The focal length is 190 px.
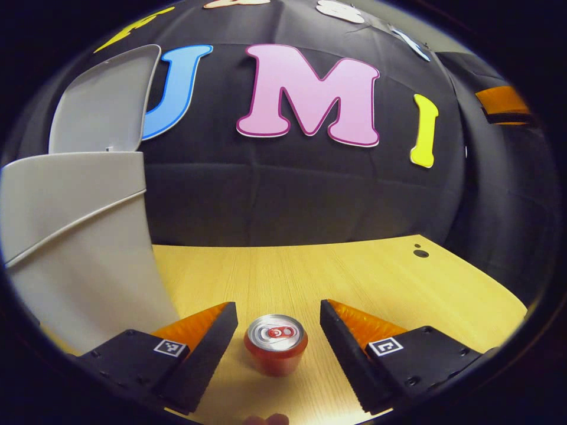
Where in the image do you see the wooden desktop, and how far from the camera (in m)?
[362, 277], 0.406 m

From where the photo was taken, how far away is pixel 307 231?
0.524m

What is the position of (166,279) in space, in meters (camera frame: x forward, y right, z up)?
(0.359, -0.275, -0.179)

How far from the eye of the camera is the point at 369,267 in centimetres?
44.7

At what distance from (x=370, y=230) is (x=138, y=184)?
61.1cm

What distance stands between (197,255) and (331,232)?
1.269 feet

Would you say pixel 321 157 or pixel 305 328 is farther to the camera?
pixel 321 157

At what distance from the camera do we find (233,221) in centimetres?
46.2

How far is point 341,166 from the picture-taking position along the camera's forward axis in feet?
1.481

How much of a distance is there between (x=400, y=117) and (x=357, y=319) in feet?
1.911

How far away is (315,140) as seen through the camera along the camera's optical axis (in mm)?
411

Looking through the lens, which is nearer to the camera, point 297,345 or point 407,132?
point 297,345

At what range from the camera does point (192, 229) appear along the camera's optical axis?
0.451 metres

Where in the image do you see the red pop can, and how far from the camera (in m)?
[275, 343], 0.138 m

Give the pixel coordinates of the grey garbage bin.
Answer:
(72, 248)

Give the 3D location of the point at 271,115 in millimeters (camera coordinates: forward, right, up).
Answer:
(364, -25, 240)

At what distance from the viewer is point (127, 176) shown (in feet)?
0.439

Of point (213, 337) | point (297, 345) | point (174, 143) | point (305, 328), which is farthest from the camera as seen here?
point (174, 143)

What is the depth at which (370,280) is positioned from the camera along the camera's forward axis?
394mm

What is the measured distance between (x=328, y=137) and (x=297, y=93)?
5.53 inches
